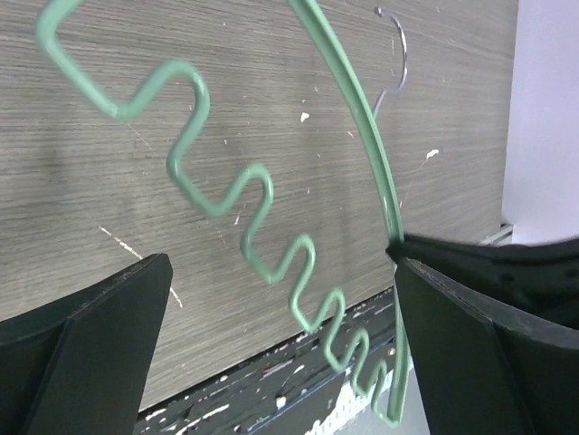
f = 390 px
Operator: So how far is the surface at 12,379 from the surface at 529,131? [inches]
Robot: about 31.7 inches
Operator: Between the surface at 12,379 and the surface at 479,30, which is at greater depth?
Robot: the surface at 479,30
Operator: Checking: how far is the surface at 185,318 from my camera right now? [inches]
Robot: about 10.6 inches
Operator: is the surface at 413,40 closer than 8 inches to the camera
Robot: no
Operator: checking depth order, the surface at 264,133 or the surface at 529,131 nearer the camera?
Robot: the surface at 264,133
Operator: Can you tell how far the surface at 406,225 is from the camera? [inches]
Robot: about 18.4 inches
